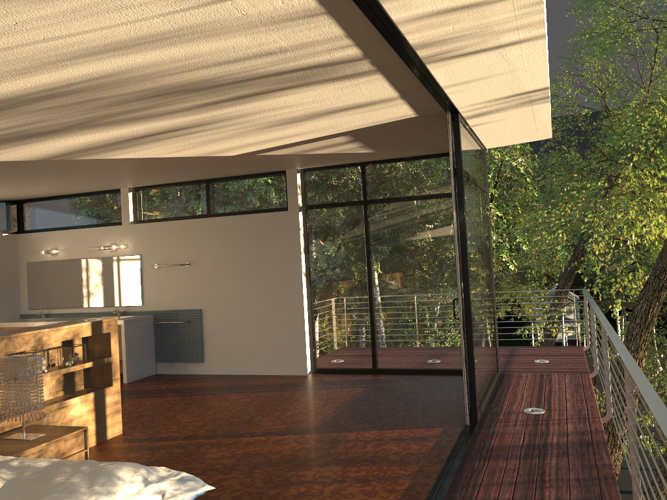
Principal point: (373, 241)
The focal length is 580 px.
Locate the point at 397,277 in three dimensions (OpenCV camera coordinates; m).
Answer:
(0.27, 0.42, 6.64)

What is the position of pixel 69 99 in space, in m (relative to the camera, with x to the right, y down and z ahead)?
(-1.54, -0.72, 2.92)

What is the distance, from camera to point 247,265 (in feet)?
23.3

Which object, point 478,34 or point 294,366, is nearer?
point 478,34

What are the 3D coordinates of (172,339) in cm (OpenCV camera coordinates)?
(-259, 126, 741)

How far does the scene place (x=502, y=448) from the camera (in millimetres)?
3932

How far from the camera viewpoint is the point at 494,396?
5.32m

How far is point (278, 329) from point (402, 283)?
5.35 ft

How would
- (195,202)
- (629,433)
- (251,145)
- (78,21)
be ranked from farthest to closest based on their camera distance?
(195,202) > (251,145) > (629,433) > (78,21)

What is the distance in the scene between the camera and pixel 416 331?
21.5 ft

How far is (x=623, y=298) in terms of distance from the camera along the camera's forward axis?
39483 mm

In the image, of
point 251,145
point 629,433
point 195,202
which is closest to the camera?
point 629,433

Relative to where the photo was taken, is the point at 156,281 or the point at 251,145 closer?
the point at 251,145

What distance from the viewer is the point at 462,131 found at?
15.6 ft

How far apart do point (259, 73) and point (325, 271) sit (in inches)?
159

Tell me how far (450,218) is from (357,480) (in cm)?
353

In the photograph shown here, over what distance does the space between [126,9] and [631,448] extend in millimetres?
3068

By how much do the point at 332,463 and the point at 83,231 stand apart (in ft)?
18.8

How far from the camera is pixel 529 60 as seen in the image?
3.84 m

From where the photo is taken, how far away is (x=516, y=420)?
455 cm

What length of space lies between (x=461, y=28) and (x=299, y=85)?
98 centimetres

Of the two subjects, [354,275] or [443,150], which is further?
[354,275]

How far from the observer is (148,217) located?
7668 millimetres
